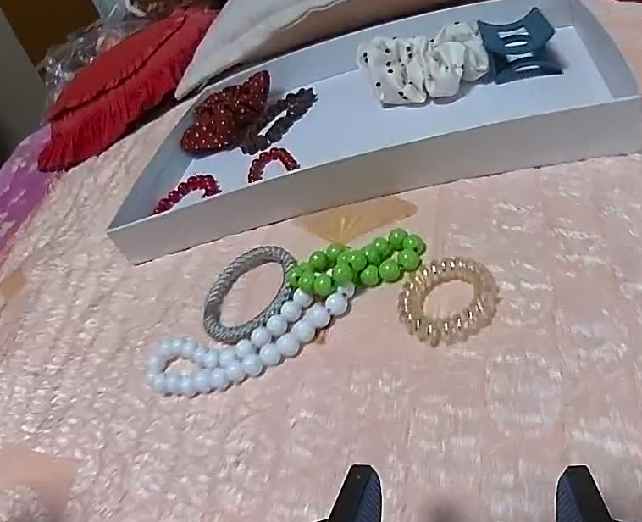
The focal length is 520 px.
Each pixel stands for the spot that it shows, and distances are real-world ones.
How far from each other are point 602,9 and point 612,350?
0.359 m

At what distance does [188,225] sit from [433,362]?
0.190 metres

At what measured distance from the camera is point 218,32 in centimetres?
55.3

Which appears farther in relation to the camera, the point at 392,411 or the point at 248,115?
the point at 248,115

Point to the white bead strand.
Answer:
[244, 353]

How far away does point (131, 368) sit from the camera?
0.276 metres

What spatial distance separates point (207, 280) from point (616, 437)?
0.756 feet

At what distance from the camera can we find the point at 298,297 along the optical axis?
244mm

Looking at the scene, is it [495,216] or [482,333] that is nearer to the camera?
[482,333]

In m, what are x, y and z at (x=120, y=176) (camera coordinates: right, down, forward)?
(-0.209, -0.091, 0.508)

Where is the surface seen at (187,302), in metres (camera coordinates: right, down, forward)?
(-0.077, 0.021, 0.292)

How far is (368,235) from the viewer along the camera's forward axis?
0.263 meters

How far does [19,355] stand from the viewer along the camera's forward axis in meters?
0.362

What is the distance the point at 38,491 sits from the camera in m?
0.245

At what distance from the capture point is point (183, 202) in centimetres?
38.7

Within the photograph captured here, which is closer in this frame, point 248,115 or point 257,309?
point 257,309

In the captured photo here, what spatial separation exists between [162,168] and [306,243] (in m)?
0.190

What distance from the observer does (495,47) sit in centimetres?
31.4
